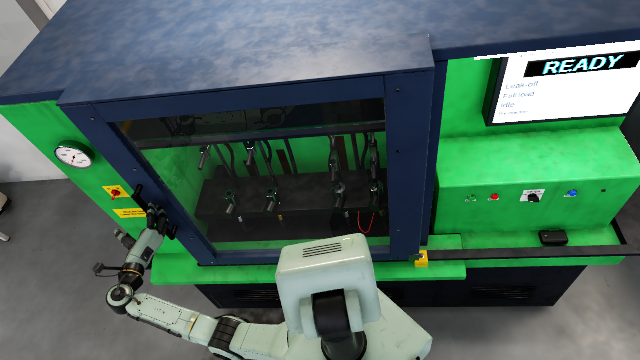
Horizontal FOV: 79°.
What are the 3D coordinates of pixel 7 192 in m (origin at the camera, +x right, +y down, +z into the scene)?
(-2.749, 0.110, 3.448)

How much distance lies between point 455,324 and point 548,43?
1741 millimetres

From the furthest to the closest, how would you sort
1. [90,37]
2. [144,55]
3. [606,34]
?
[90,37] > [144,55] > [606,34]

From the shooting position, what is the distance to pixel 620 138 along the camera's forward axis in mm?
1404

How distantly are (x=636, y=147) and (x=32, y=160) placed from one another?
436.4 cm

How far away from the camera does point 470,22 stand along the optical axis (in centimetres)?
93.7

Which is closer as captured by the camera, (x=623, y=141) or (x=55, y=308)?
(x=623, y=141)

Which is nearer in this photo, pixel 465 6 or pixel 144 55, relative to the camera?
pixel 465 6

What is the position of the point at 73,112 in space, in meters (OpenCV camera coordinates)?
(-0.634, -0.174, 1.008)

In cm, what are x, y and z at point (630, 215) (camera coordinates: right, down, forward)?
(122.5, 14.0, 154.6)

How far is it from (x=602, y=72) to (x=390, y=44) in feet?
2.395

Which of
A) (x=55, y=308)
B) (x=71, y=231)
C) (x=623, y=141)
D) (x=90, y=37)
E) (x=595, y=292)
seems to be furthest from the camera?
(x=71, y=231)

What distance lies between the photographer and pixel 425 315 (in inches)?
88.30

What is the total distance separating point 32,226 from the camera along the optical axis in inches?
124.09

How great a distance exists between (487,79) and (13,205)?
3.800m

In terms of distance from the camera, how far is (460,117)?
4.767 ft

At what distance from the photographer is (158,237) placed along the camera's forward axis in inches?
47.82

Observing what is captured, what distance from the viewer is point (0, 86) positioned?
3.629ft

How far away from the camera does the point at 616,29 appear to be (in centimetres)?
83.9

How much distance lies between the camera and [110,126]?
1.049m

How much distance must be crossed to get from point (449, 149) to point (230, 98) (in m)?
0.904

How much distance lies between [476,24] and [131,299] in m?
1.148

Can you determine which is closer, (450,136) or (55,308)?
(450,136)
